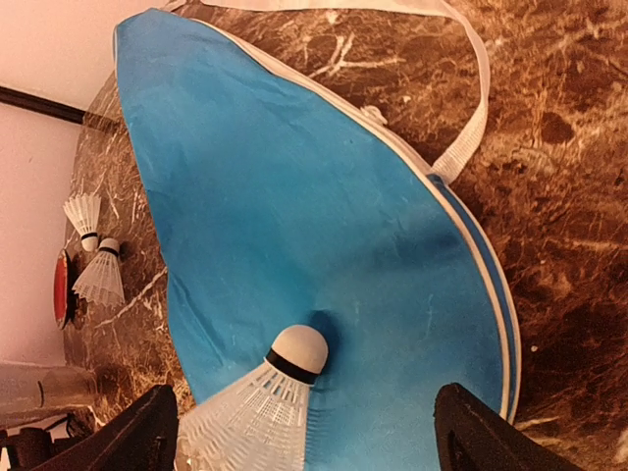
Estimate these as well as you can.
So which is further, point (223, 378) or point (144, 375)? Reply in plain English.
Between point (223, 378) and point (144, 375), the more distant from the lens is point (144, 375).
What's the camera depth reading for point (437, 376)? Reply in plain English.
The distance from the camera to point (437, 376) is 12.0 cm.
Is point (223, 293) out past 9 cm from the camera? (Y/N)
Y
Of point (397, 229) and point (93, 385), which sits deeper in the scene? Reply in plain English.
Of point (397, 229) and point (93, 385), the more distant from the viewpoint is point (93, 385).
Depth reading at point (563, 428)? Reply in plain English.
From the look of it, point (563, 428) is 9.5 cm from the camera.
